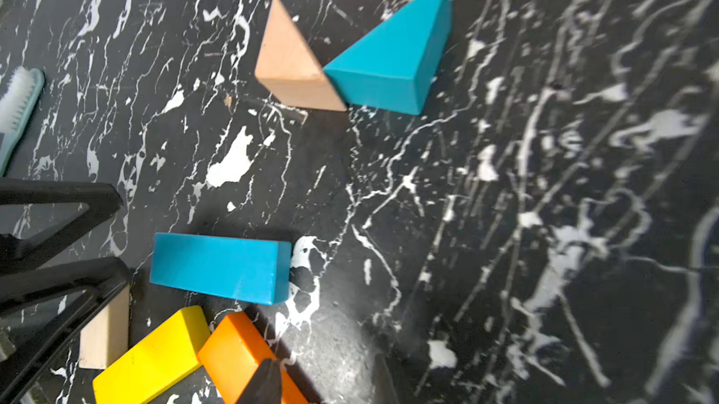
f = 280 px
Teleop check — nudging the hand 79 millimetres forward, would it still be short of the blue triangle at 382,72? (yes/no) no
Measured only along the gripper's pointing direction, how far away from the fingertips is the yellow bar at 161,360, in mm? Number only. 43
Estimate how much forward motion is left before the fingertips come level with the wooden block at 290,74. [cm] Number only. 7.8
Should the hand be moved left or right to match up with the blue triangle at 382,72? right
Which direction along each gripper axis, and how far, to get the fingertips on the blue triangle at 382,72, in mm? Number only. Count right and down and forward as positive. [20, -85, 59]
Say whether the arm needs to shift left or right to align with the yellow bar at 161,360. left
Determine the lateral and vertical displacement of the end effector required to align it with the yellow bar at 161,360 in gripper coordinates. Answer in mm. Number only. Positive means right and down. [-96, 53]
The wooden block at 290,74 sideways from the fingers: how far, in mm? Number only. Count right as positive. -18
